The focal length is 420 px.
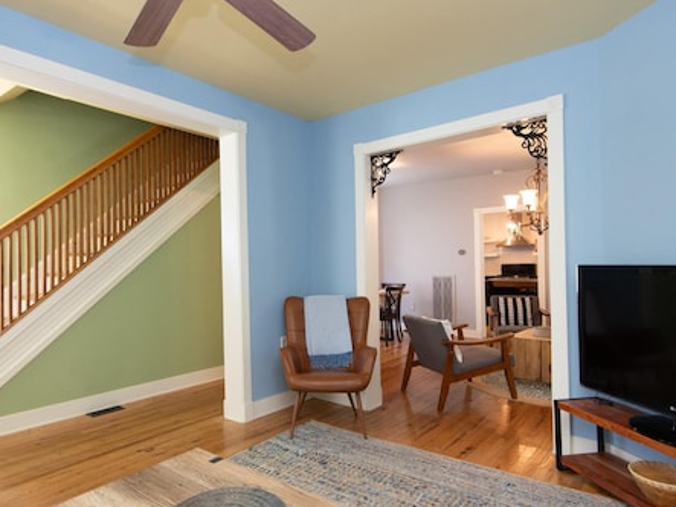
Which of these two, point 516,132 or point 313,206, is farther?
point 313,206

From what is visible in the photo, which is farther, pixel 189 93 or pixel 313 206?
pixel 313 206

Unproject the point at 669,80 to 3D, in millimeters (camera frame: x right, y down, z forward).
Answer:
(1764, -924, 2349)

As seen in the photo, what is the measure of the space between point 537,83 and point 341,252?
200 cm

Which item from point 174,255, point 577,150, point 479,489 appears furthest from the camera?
point 174,255

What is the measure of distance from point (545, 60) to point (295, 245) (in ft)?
7.93

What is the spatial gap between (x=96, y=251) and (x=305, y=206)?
6.65 ft

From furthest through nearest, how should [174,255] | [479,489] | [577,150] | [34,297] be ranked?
[174,255] > [34,297] > [577,150] > [479,489]

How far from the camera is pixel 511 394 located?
389cm

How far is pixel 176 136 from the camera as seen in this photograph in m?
4.60

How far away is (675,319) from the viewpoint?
6.87 feet

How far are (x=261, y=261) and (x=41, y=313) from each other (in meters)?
1.89

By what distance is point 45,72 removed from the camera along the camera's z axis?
2318 millimetres

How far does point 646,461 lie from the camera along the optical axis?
222 cm

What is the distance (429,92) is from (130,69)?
222 cm

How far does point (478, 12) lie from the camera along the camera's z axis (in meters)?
2.43

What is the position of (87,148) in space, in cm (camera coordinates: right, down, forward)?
(-297, -123, 479)

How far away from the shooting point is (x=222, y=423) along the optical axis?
3346 mm

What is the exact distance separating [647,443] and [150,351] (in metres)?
3.95

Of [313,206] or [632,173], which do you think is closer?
[632,173]

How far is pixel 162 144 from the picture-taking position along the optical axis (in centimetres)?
448

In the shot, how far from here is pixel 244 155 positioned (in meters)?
3.50

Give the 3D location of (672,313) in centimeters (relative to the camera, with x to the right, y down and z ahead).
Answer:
(162, 30, 211)
